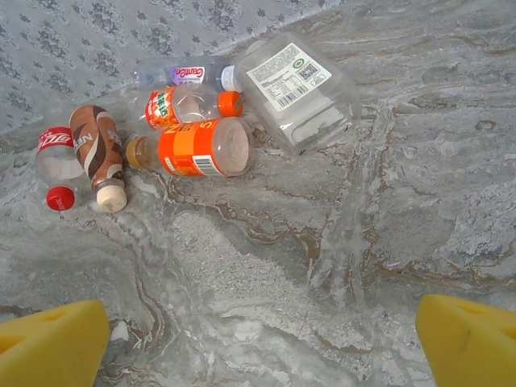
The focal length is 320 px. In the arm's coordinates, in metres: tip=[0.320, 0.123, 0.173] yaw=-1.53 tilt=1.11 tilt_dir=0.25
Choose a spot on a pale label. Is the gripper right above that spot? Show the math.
Pale label: pixel (181, 76)
Going straight down, the gripper lands at: (354, 370)
Error right in the image ~ -0.143 m
Error up in the image ~ 0.332 m
Image right, in the arm's axes = (cos(yaw), sin(yaw)) = (cos(-1.53), sin(-1.53)) = (0.041, -0.999)
Image up, in the arm's axes = (-sin(yaw), cos(yaw)) = (0.999, 0.041)
Move = error right * image right + error up * image up = -0.143 * (0.041, -0.999) + 0.332 * (0.999, 0.041) = (0.326, 0.156) m
Target = tip + move = (0.320, 0.123) + (0.326, 0.156) = (0.646, 0.279) m
Length of the move = sqrt(0.326**2 + 0.156**2) = 0.361 m
Lined up (within 0.02 m)? 0.361 >= 0.02, so no
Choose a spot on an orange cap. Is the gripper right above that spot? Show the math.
Orange cap: pixel (230, 104)
Going straight down, the gripper lands at: (354, 370)
Error right in the image ~ -0.078 m
Error up in the image ~ 0.262 m
Image right, in the arm's axes = (cos(yaw), sin(yaw)) = (cos(-1.53), sin(-1.53)) = (0.041, -0.999)
Image up, in the arm's axes = (-sin(yaw), cos(yaw)) = (0.999, 0.041)
Move = error right * image right + error up * image up = -0.078 * (0.041, -0.999) + 0.262 * (0.999, 0.041) = (0.259, 0.089) m
Target = tip + move = (0.320, 0.123) + (0.259, 0.089) = (0.579, 0.212) m
Length of the move = sqrt(0.259**2 + 0.089**2) = 0.274 m
Lined up (within 0.02 m)? 0.274 >= 0.02, so no
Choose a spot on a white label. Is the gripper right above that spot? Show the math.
White label: pixel (294, 89)
Going straight down, the gripper lands at: (354, 370)
Error right in the image ~ -0.003 m
Error up in the image ~ 0.231 m
Image right, in the arm's axes = (cos(yaw), sin(yaw)) = (cos(-1.53), sin(-1.53)) = (0.041, -0.999)
Image up, in the arm's axes = (-sin(yaw), cos(yaw)) = (0.999, 0.041)
Move = error right * image right + error up * image up = -0.003 * (0.041, -0.999) + 0.231 * (0.999, 0.041) = (0.231, 0.012) m
Target = tip + move = (0.320, 0.123) + (0.231, 0.012) = (0.551, 0.135) m
Length of the move = sqrt(0.231**2 + 0.012**2) = 0.231 m
Lined up (within 0.02 m)? 0.231 >= 0.02, so no
